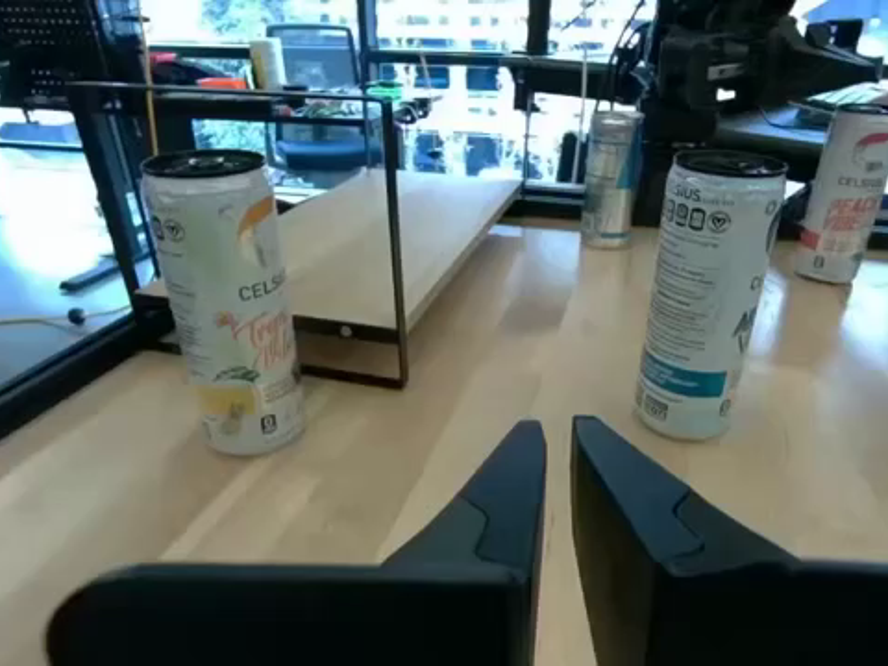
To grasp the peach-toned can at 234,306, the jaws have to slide left.
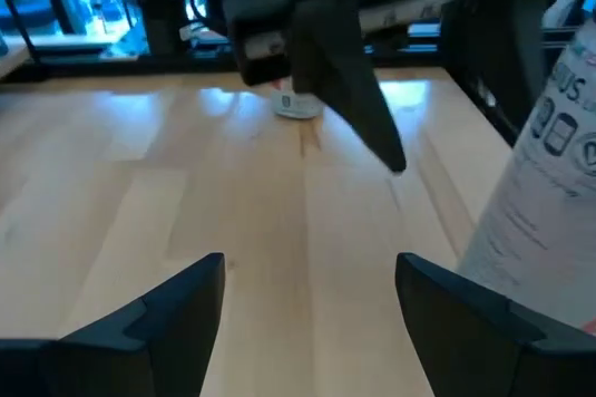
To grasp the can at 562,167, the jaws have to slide right.
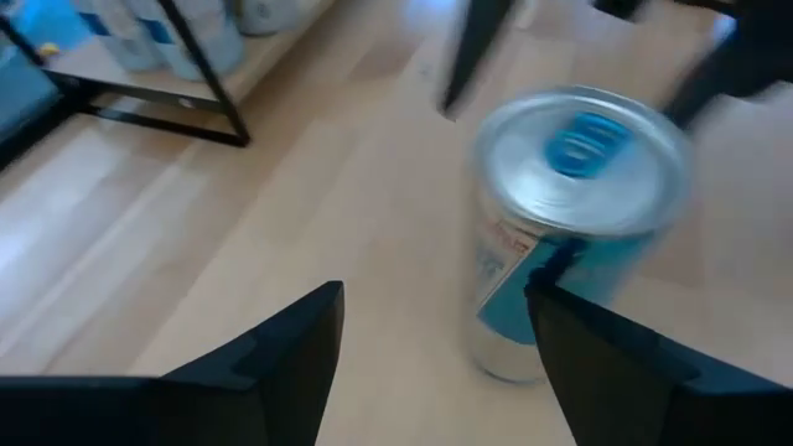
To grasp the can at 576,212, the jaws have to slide right.
